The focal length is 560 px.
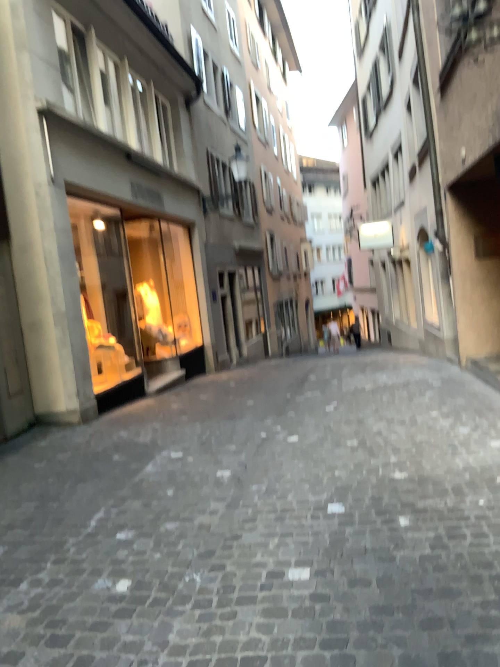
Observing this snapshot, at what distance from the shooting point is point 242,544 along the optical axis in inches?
115

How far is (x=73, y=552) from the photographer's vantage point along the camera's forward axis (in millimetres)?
2998

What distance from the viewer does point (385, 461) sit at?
392 cm

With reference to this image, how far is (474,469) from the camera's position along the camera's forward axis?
11.7 feet

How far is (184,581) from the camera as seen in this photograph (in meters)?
2.62

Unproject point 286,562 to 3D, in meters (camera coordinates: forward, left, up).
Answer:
(2.66, -0.18, -1.13)

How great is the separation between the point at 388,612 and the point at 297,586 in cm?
43

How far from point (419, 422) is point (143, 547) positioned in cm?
273

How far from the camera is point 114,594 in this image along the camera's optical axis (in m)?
2.57

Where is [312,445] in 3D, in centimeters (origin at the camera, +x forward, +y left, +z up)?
(457, -52, -98)

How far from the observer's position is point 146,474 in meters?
4.20

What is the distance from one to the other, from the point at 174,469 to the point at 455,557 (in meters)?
2.34

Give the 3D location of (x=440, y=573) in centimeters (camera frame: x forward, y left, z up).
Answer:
(238, -82, -105)

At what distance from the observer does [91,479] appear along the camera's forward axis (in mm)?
4160

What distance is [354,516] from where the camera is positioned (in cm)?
307
